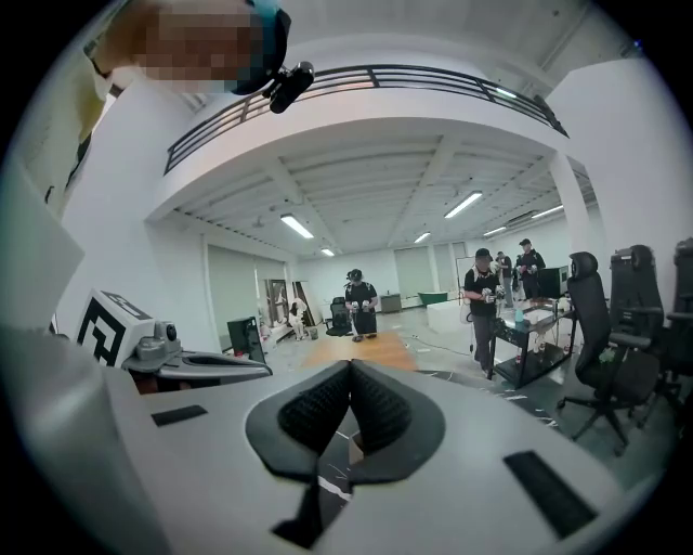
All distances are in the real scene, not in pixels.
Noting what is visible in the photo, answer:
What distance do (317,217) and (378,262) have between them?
2972 millimetres

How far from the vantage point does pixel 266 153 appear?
3.935 ft

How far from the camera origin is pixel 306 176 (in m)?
2.000

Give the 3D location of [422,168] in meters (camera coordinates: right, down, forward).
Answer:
(1.098, -1.621, 2.064)

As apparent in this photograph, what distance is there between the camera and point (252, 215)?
2.749 metres

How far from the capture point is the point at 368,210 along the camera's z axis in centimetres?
346.2

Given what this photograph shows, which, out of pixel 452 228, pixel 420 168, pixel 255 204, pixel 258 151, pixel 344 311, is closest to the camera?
pixel 258 151

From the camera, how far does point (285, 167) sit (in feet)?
5.680

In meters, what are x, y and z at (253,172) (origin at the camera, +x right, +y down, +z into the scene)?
(-1.195, -1.305, 1.677)

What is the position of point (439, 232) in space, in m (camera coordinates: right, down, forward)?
(3.030, -1.503, 5.026)

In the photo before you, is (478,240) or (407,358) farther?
(478,240)

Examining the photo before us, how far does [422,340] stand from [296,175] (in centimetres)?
398.4

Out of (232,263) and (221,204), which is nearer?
(221,204)

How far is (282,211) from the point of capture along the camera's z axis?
2.863m

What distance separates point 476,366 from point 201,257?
16.778ft

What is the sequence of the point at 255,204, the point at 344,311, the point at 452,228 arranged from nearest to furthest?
the point at 255,204 → the point at 344,311 → the point at 452,228

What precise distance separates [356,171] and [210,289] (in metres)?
3.385

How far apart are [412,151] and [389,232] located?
337.8 centimetres

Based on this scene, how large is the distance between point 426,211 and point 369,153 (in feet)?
8.646

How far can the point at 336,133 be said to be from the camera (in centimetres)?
114.1

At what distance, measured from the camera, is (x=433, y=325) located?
4003 mm

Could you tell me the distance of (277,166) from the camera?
1.581 meters
